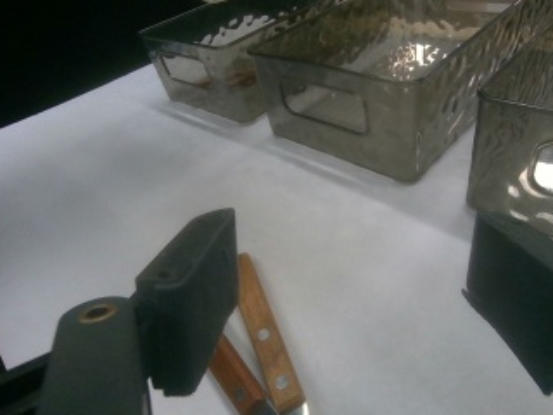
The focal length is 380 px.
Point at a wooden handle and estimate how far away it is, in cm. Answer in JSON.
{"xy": [282, 381], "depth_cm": 16.4}
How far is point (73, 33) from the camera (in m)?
0.529
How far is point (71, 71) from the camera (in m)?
0.540
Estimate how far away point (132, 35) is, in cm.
57.7
